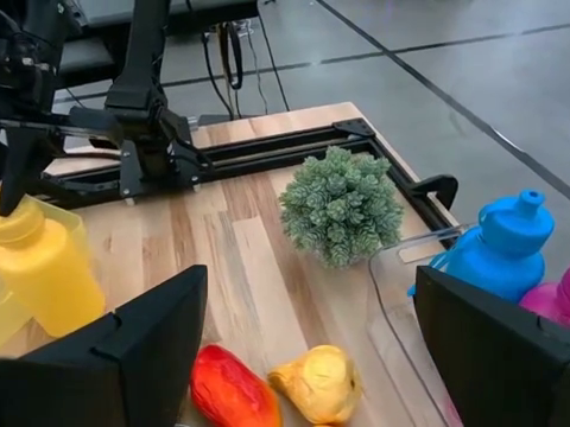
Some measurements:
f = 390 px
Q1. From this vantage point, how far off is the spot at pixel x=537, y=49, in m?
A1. The camera is 3.197 m from the spot at pixel x=537, y=49.

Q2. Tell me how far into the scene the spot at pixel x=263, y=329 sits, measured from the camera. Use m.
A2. Its depth is about 0.447 m.

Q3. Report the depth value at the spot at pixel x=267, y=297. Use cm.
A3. Estimated at 47.9 cm.

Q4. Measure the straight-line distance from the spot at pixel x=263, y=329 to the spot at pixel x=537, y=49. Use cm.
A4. About 375.4 cm.

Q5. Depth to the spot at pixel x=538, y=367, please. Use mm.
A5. 63 mm from the camera.

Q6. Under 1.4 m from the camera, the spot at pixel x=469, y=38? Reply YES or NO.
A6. NO

